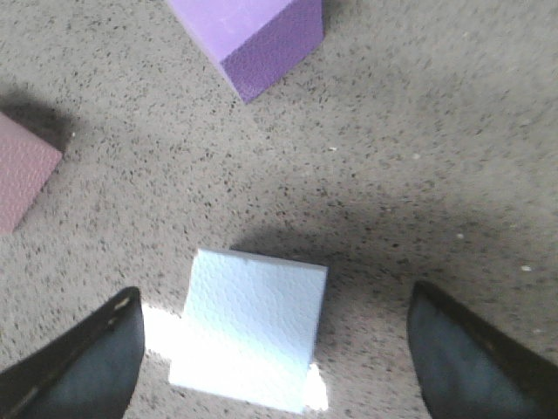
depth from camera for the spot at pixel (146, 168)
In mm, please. about 262 millimeters
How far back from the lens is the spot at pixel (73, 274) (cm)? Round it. about 26 centimeters
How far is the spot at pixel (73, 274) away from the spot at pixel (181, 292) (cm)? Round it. about 7 centimeters
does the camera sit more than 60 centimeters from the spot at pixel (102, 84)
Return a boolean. false
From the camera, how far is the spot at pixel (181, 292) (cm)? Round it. about 25 centimeters
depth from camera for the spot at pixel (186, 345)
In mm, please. about 184 millimeters
